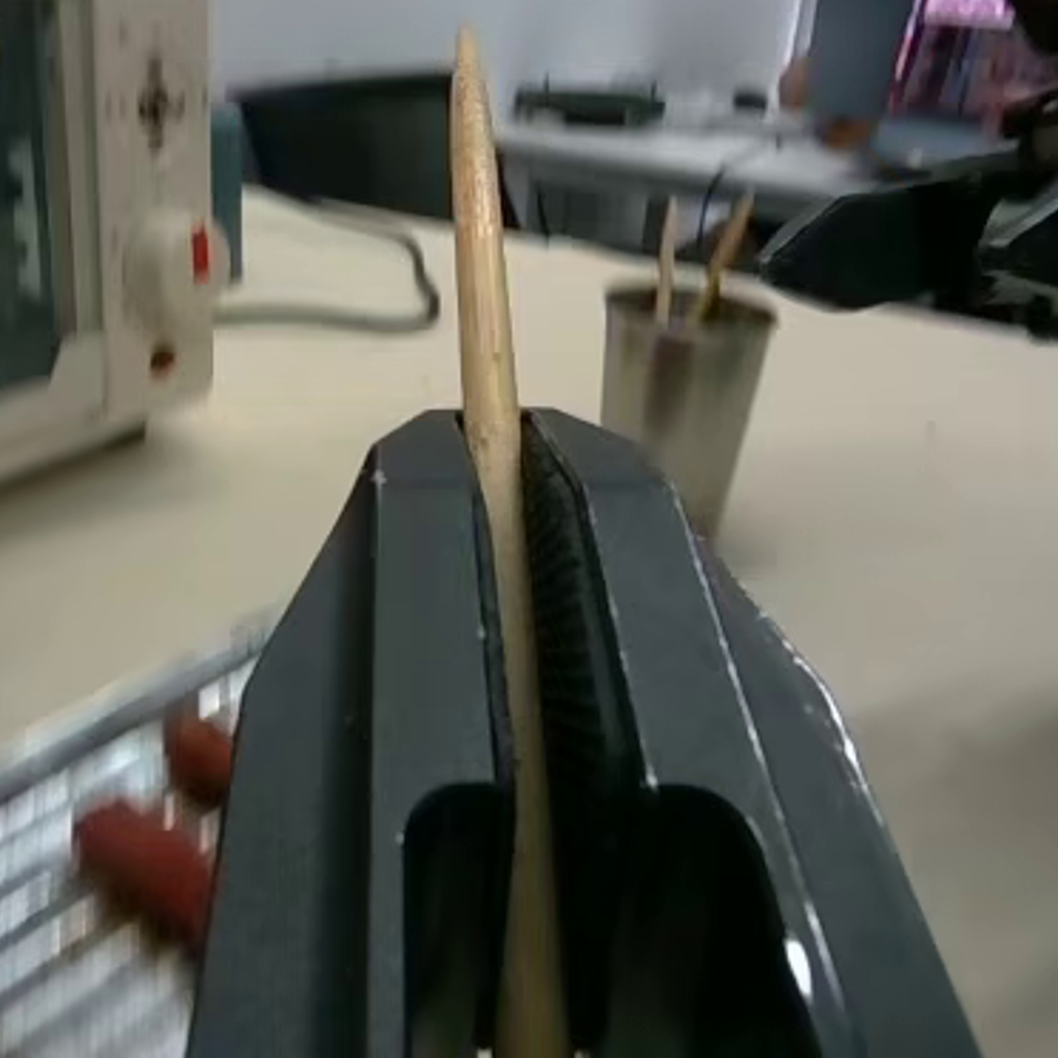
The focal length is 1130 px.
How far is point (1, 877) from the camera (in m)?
0.227
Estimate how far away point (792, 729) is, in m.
0.063
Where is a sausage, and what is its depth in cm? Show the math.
Pixel: (143, 860)
Edge pixels: (125, 905), (183, 827)
Apparent size = sqrt((183 - 125)^2 + (905 - 827)^2) = 97 px
Real size ≈ 1.9 cm
Distance from the camera = focal length * real size / apparent size = 1130 * 1.9 / 97 = 22.1 cm
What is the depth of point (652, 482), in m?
0.080
